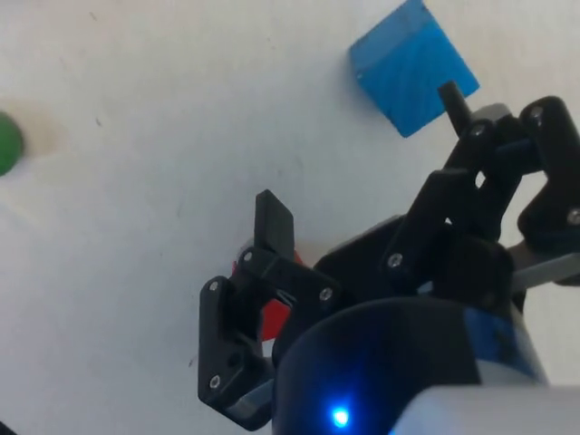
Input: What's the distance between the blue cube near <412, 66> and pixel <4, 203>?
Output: 30 centimetres
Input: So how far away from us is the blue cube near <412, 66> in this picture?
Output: 29 centimetres
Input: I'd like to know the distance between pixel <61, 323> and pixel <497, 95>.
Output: 39 centimetres
